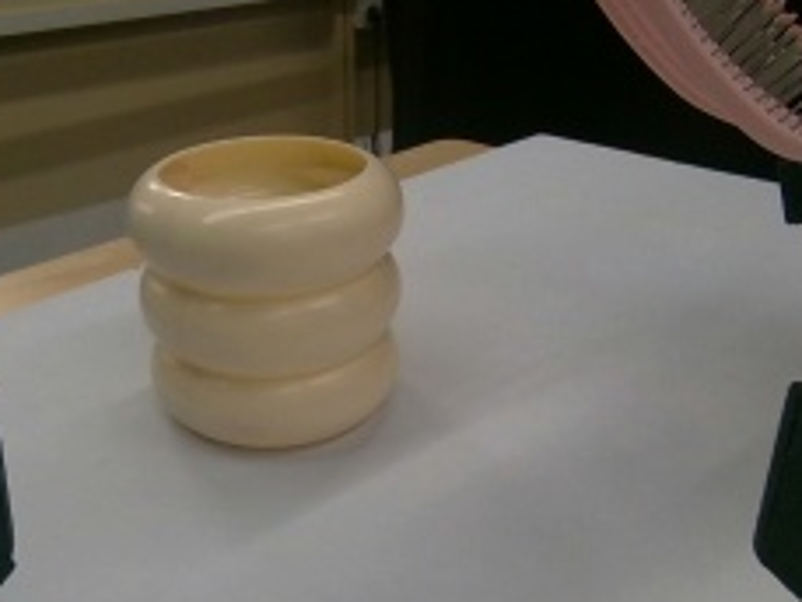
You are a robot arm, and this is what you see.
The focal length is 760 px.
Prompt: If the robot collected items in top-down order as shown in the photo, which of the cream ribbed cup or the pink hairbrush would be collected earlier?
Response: The pink hairbrush

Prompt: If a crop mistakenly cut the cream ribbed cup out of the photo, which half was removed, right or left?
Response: Left

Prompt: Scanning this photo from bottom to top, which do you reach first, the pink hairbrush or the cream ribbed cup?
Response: The cream ribbed cup

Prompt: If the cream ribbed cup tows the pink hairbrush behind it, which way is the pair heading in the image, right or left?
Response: Left

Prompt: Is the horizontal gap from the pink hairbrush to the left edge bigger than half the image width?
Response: Yes

